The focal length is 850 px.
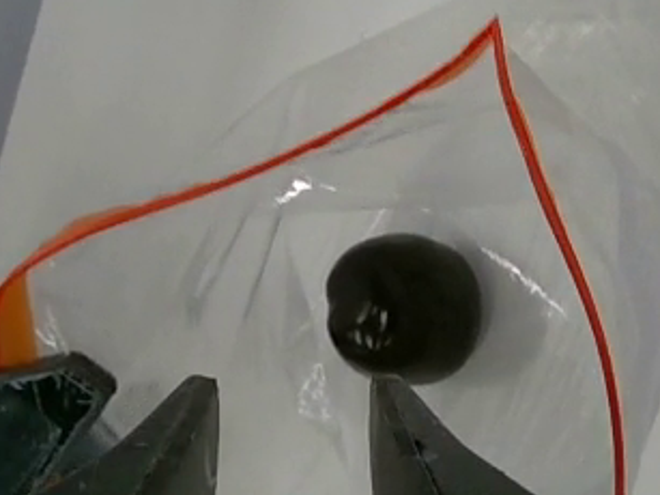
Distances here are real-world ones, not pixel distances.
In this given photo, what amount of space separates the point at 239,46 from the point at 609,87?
23.4 cm

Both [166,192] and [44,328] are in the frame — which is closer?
[44,328]

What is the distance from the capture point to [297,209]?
0.45 m

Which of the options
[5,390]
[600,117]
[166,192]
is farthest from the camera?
[166,192]

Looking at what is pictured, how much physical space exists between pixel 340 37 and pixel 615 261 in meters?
0.19

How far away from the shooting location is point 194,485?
112 millimetres

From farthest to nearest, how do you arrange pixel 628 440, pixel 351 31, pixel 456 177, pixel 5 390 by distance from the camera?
pixel 351 31, pixel 456 177, pixel 628 440, pixel 5 390

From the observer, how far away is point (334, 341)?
35.4 centimetres

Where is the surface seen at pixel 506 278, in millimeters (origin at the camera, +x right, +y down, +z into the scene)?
(74, 13, 356)

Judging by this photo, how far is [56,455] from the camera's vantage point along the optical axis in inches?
6.72

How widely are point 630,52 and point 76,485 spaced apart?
0.30m

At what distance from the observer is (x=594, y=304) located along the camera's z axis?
0.33 m

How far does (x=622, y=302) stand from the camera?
1.053ft

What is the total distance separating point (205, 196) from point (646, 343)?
273 millimetres

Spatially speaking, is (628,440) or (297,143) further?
(297,143)

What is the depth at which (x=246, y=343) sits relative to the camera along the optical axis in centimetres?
46.1

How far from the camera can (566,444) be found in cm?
32.9

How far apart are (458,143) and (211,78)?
0.624 feet

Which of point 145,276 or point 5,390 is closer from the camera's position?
point 5,390

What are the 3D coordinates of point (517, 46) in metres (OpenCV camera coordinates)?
(0.080, -0.086, 0.366)

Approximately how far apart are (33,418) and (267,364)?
0.28 m

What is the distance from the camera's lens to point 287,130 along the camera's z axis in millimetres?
458

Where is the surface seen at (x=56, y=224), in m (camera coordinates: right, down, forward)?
(-0.200, -0.016, 0.614)
